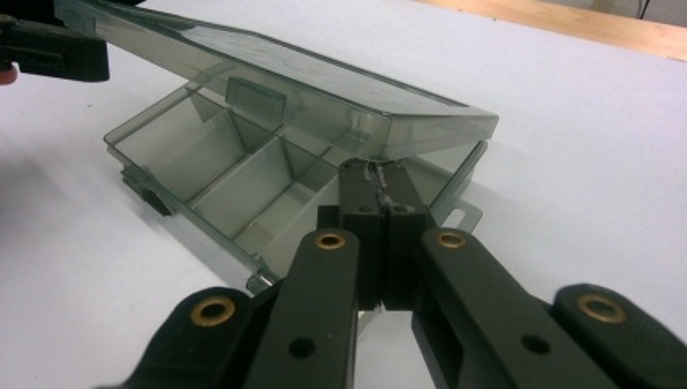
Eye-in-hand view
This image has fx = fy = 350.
### Depth reading at the spot at pixel <67, 188>? Answer in a sentence.
From the viewpoint of this photo, the spot at pixel <67, 188> is 25.3 centimetres away.

### Depth reading at the spot at pixel <227, 159>? Answer in a sentence.
From the viewpoint of this photo, the spot at pixel <227, 159> is 24.4 centimetres away.

### Depth reading at the spot at pixel <112, 33>? Answer in a sentence.
From the viewpoint of this photo, the spot at pixel <112, 33> is 17.9 centimetres away.

### Depth reading at the spot at pixel <413, 127>? Answer in a sentence.
From the viewpoint of this photo, the spot at pixel <413, 127> is 10.3 centimetres away.

### Depth reading at the spot at pixel <383, 350>? Answer in a sentence.
From the viewpoint of this photo, the spot at pixel <383, 350> is 16.6 centimetres away.

### Depth reading at the spot at pixel <563, 54>? Answer in a sentence.
From the viewpoint of this photo, the spot at pixel <563, 54> is 29.1 centimetres away.

